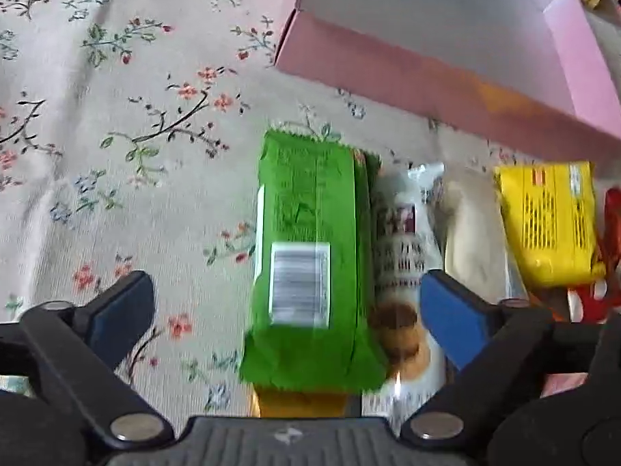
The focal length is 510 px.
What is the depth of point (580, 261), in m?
0.22
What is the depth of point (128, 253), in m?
0.21
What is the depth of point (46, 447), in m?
0.05
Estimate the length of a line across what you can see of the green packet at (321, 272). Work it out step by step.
Physical size ≈ 10.1 cm
Endpoints: (311, 391), (334, 143)
Size in pixels = √((334 − 311)² + (391 − 143)²) = 249 px
